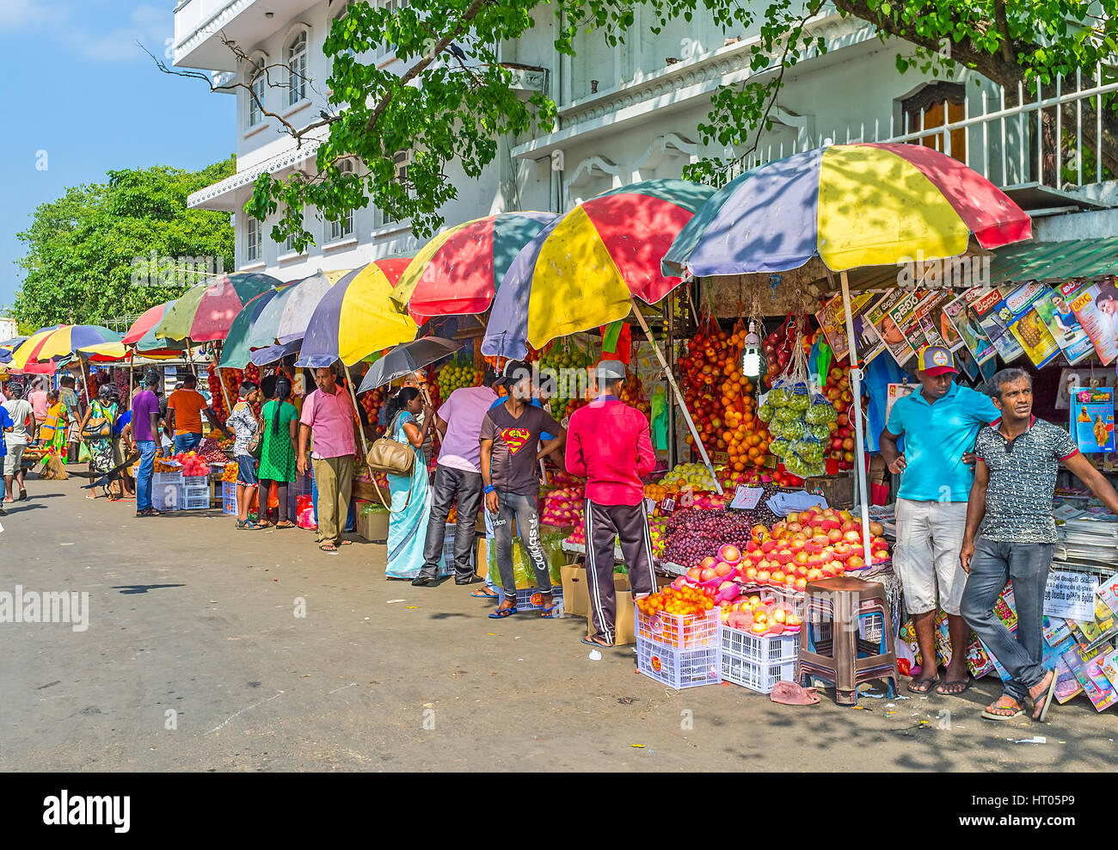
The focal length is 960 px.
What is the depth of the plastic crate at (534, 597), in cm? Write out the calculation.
Opposite edges: (516, 598), (563, 597)
Actual span ≈ 40.5 cm
Span in the image = √((563 − 516)² + (598 − 597)²) = 47 px
Distance = focal length × actual span / span in the image = 960 × 40.5 / 47 = 827.2 cm
